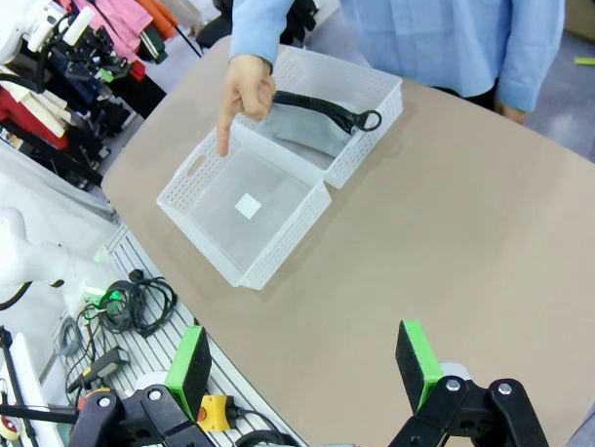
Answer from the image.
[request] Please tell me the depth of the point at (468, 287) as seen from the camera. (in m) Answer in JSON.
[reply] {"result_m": 0.441}
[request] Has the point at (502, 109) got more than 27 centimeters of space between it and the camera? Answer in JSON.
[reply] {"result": true}
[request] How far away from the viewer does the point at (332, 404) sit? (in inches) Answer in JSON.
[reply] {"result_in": 17.8}
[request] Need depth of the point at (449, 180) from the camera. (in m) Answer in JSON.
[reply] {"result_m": 0.514}
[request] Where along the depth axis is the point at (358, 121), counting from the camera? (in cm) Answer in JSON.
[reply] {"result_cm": 53.0}
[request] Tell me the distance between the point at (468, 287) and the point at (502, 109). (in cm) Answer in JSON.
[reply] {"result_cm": 34.8}
